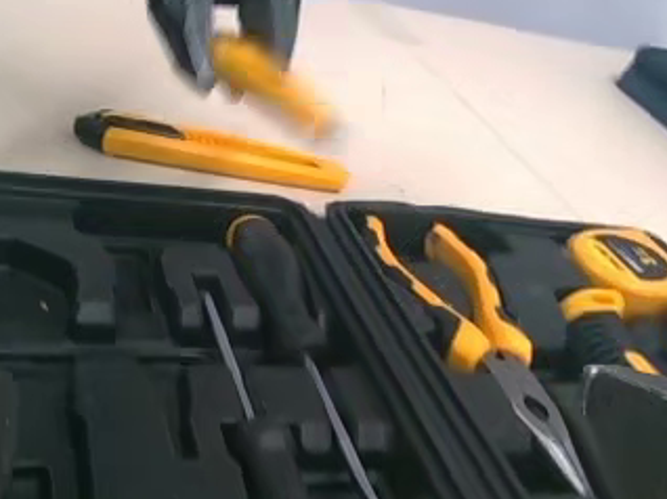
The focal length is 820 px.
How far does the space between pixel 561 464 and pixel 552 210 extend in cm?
27.0

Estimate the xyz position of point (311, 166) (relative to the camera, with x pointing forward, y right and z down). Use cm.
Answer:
(45.5, -1.3, -4.5)

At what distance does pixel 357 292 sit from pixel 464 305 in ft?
0.159

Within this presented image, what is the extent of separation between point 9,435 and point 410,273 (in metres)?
0.258

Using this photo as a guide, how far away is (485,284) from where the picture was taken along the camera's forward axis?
343mm

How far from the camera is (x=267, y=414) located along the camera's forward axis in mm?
252

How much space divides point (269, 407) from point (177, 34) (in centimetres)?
12.5

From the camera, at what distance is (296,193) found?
43.7 centimetres

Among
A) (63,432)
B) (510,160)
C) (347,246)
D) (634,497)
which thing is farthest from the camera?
(510,160)

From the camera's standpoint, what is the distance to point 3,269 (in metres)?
0.288

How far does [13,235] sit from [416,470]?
164 millimetres

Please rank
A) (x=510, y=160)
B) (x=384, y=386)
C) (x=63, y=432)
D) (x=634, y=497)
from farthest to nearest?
(x=510, y=160)
(x=384, y=386)
(x=63, y=432)
(x=634, y=497)

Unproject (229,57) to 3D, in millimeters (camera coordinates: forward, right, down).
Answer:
(305, -38, -70)

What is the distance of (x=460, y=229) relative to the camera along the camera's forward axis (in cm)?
39.4

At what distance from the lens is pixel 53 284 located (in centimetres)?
29.0

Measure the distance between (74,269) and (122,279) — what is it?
0.82 inches

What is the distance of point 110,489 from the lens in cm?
20.6

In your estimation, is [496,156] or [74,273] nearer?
[74,273]

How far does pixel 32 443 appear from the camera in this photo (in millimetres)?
225

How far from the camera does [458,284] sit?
347 millimetres

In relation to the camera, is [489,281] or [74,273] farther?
[489,281]

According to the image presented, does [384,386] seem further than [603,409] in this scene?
Yes

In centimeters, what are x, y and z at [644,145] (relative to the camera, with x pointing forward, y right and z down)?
(67.9, 24.2, -8.0)
